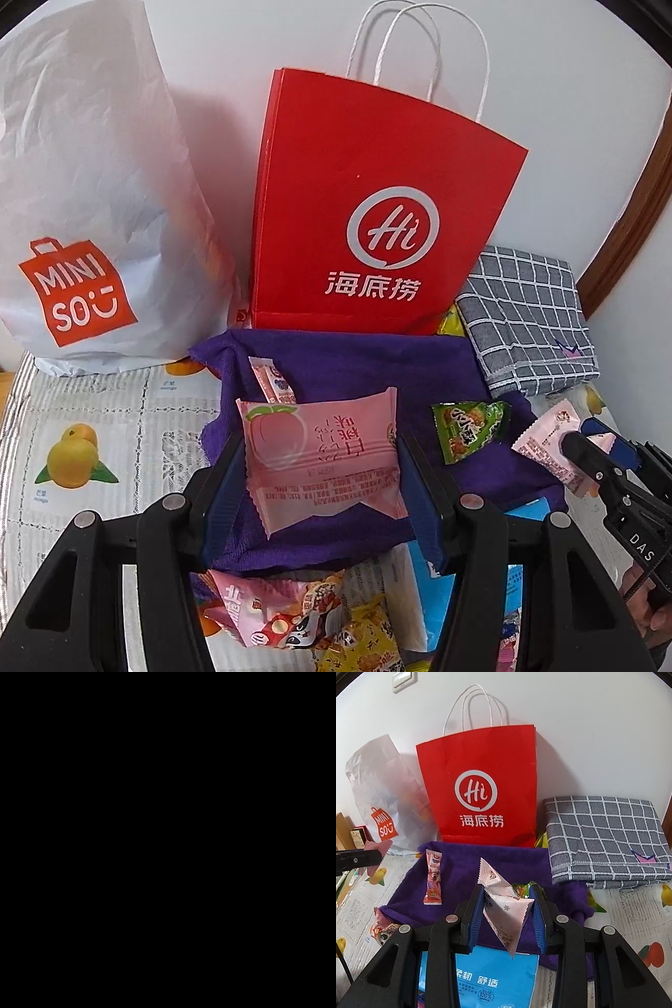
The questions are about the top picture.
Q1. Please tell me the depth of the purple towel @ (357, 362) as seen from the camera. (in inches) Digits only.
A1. 13

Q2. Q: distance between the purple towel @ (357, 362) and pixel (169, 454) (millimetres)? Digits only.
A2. 210

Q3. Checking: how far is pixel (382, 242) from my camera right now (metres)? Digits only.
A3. 0.27

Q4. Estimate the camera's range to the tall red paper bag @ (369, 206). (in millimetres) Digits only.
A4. 239

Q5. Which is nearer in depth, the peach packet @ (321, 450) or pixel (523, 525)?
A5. pixel (523, 525)

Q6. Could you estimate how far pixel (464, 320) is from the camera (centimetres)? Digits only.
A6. 37

